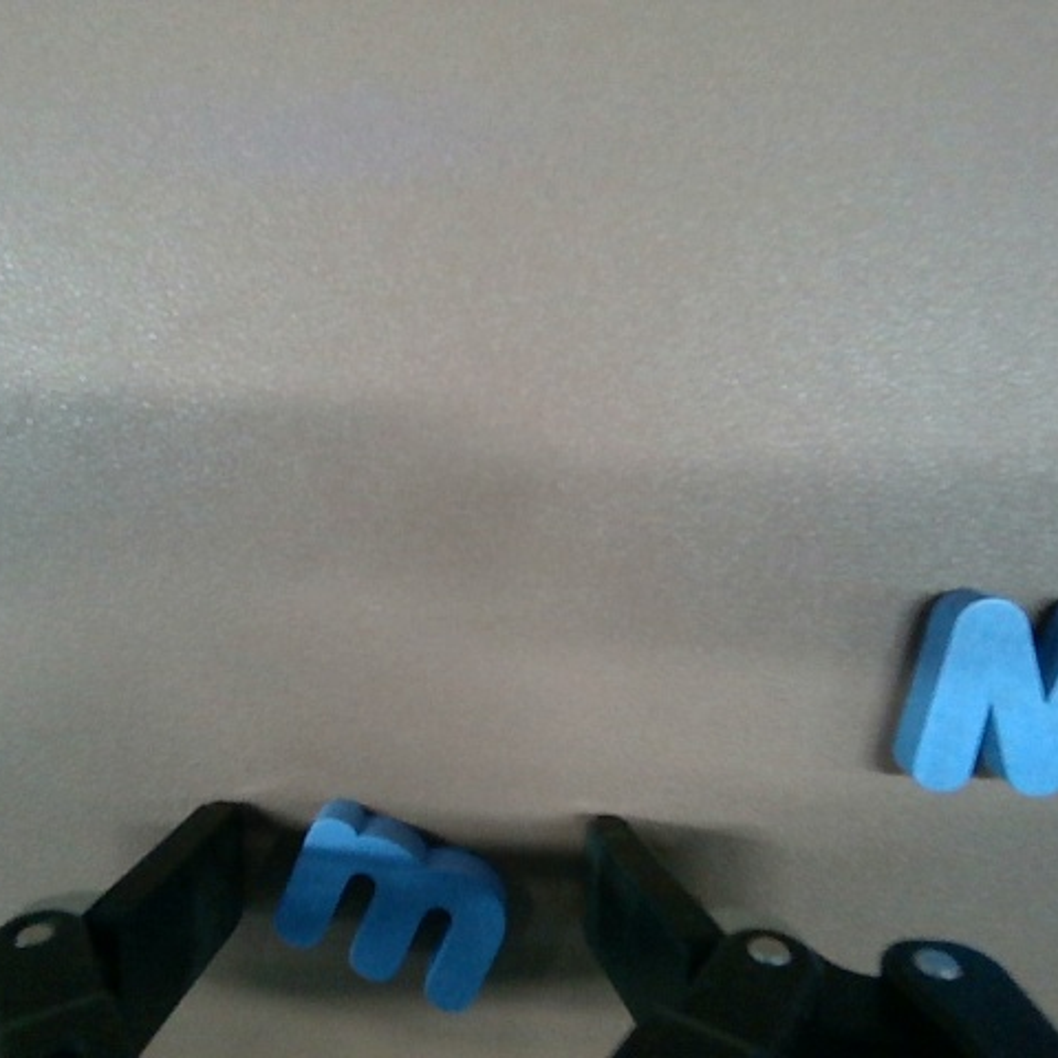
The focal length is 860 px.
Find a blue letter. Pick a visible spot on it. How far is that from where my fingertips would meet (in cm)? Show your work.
Where the fingertips would meet: at (416, 861), depth: about 16.4 cm
Blue letter: at (422, 880), depth: about 13.8 cm
Forward = object depth - fingertip depth = 13.8 - 16.4 = -2.6 cm
Right of the fingertips: about 0.3 cm
Down from the fingertips: about -0.7 cm
Total distance = sqrt(forward^2 + right^2 + down^2) = sqrt((-2.6)^2 + 0.3^2 + (-0.7)^2) = 2.7 cm
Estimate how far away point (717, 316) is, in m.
0.13
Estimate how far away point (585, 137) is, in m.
0.13
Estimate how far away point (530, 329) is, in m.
0.14
